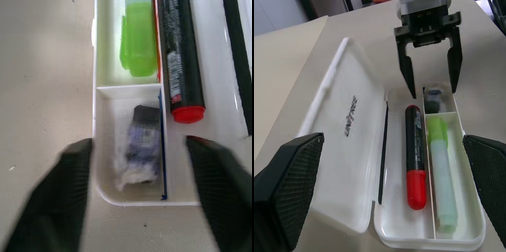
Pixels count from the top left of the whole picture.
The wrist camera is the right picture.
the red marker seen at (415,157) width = 0.018m
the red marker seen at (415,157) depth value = 0.207m
